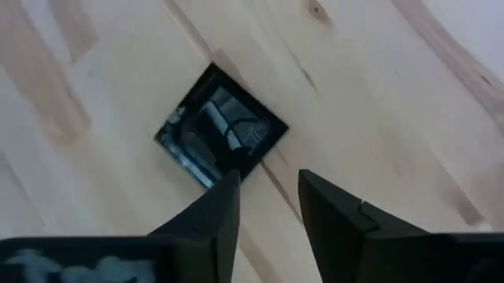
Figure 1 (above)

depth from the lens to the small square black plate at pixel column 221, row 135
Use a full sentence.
From the viewpoint of this photo, the small square black plate at pixel column 221, row 135 is 16.8 centimetres away.
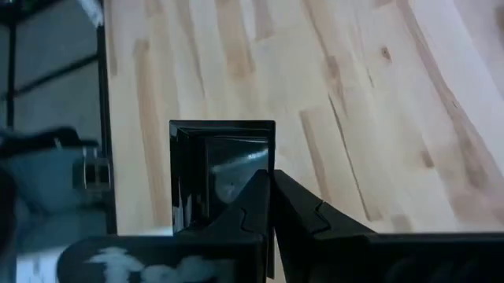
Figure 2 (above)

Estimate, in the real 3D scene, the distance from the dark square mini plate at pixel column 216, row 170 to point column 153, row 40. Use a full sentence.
The segment joining the dark square mini plate at pixel column 216, row 170 and point column 153, row 40 has a length of 41.2 centimetres.
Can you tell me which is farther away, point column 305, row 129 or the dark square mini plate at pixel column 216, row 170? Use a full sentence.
Between point column 305, row 129 and the dark square mini plate at pixel column 216, row 170, the one lying at greater depth is point column 305, row 129.
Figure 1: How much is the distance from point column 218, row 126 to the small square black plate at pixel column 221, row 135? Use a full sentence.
The vector from point column 218, row 126 to the small square black plate at pixel column 221, row 135 has a length of 0.7 centimetres.
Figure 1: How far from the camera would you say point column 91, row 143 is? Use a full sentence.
From where the picture was taken, point column 91, row 143 is about 19.4 centimetres away.
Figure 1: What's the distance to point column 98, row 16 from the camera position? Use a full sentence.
Seen from the camera, point column 98, row 16 lies at a depth of 19.0 centimetres.
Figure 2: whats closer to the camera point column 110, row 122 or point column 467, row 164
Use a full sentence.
Between point column 110, row 122 and point column 467, row 164, the one that comes first in depth is point column 467, row 164.
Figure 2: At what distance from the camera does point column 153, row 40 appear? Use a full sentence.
Point column 153, row 40 lies at roughly 46.0 centimetres from the camera.
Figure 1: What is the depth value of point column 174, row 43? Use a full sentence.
From the lens, point column 174, row 43 is about 17.7 centimetres away.
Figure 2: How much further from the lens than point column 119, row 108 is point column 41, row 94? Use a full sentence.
Behind point column 119, row 108, at a greater camera distance, sits point column 41, row 94, by 7.0 centimetres.
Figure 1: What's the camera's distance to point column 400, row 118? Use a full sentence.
From the lens, point column 400, row 118 is about 14.8 centimetres away.
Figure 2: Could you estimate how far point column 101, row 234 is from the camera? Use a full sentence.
By my estimate, point column 101, row 234 is 40.7 centimetres from the camera.
